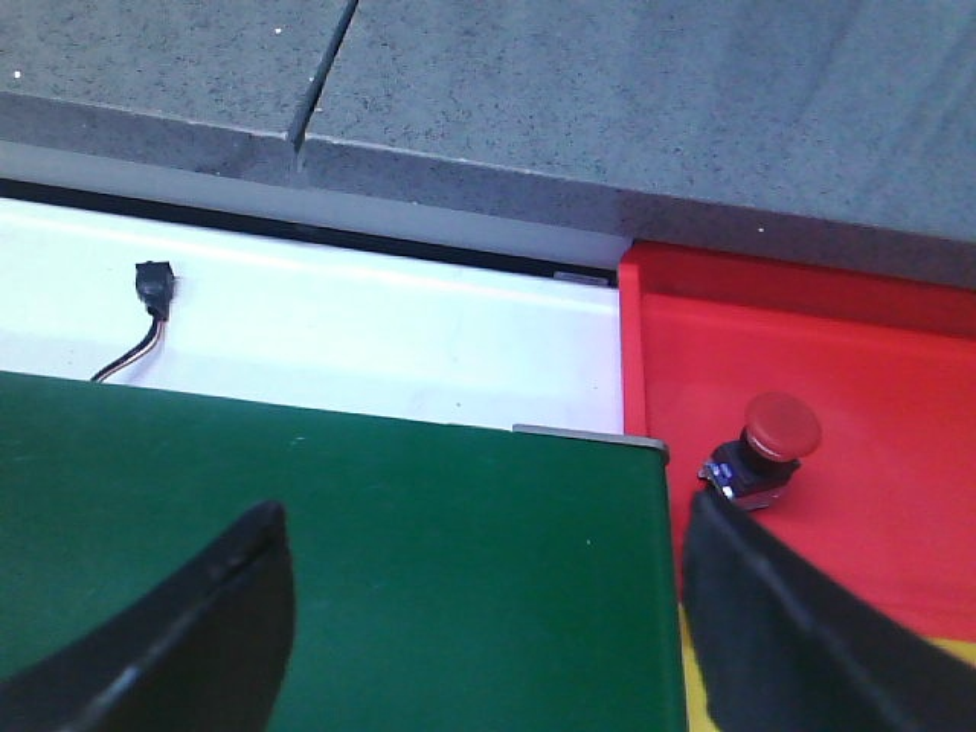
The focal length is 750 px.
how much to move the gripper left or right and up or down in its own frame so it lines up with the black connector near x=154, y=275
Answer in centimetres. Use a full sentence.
Aligning the claw with the black connector near x=154, y=275 in the end effector's frame takes 21.0 cm left and 5.2 cm down.
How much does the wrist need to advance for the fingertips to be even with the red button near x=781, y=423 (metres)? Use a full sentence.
The remaining forward travel before the fingers are even with the red button near x=781, y=423 is 0.242 m.
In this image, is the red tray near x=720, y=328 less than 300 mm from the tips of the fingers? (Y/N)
N
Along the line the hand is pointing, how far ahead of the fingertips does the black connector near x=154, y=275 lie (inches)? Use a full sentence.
The along-axis distance from the fingertips to the black connector near x=154, y=275 works out to 14.1 in.
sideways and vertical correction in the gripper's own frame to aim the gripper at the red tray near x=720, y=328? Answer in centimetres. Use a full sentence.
Aligning the claw with the red tray near x=720, y=328 in the gripper's frame takes 15.6 cm right and 9.7 cm down.
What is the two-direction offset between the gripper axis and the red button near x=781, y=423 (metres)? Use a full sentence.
In the tool frame, pointing the fingers straight at the red button near x=781, y=423 calls for a shift of 0.144 m right and 0.096 m down.
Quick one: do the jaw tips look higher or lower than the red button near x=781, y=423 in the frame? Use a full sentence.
The jaw tips are lower in the frame.
